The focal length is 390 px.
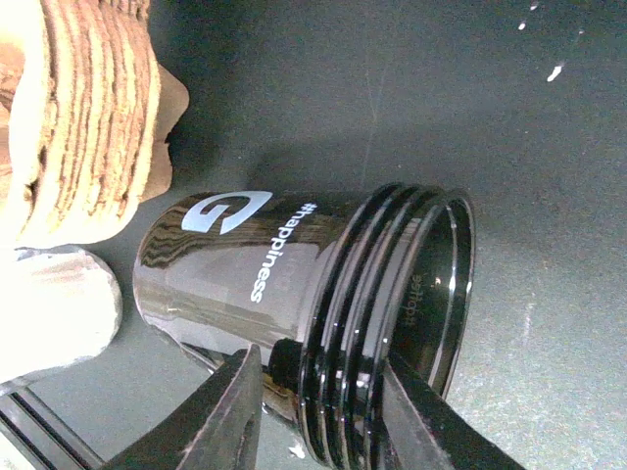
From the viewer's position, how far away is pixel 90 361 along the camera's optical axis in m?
0.26

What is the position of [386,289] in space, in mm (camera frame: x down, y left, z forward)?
(11, -16, 84)

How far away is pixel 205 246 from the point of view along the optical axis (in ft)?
0.39

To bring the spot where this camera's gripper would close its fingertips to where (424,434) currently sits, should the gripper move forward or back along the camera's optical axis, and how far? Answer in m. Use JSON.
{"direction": "back", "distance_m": 0.040}

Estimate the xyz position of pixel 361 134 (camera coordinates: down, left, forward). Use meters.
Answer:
(-0.044, -0.020, 0.163)

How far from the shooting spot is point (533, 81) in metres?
0.14

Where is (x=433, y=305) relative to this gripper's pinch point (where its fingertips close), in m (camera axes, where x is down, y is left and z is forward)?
(-0.009, -0.040, 0.037)

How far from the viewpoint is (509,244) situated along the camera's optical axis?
0.472 ft

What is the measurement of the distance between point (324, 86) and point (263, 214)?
0.08m

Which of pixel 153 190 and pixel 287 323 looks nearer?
pixel 287 323

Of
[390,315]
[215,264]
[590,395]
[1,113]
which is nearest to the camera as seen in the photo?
[390,315]

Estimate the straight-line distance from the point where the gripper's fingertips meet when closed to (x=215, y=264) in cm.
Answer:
4.3

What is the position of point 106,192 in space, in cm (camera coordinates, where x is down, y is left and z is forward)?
(-1.8, 8.1, 14.9)

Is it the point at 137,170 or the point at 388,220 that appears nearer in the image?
the point at 388,220

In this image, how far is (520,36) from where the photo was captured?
0.14 meters

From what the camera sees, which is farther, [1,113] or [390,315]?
[1,113]

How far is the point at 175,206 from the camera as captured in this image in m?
0.15

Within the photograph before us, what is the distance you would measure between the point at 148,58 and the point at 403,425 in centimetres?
15.6

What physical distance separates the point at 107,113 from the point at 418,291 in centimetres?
12.7

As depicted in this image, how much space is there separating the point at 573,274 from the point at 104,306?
237mm

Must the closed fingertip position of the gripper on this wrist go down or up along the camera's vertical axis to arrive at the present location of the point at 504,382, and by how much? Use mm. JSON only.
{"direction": "down", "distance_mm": 24}

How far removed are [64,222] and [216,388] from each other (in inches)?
4.35

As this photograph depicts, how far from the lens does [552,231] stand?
0.14 metres

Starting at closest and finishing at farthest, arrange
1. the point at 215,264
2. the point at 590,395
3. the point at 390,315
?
the point at 390,315, the point at 215,264, the point at 590,395

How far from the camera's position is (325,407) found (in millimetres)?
87

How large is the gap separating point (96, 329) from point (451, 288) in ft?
0.66

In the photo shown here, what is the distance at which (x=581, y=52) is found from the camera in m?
0.13
